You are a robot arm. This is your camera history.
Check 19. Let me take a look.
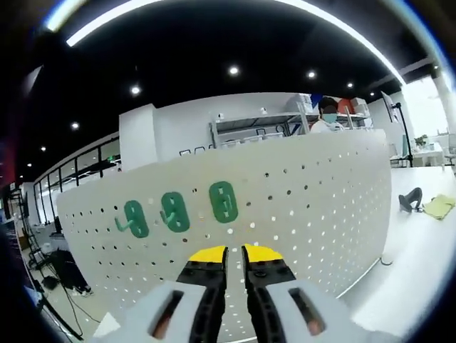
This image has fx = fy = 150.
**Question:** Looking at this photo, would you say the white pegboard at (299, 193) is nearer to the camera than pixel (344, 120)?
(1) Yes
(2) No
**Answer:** (1) Yes

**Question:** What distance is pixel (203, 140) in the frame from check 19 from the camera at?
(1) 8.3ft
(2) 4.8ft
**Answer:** (1) 8.3ft

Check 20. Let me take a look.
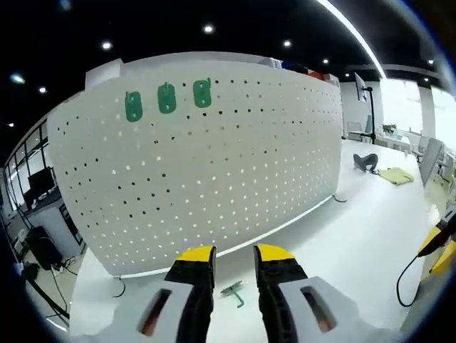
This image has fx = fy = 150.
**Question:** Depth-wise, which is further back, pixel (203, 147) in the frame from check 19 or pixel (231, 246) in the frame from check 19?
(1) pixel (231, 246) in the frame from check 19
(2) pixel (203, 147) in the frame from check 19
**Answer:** (2) pixel (203, 147) in the frame from check 19

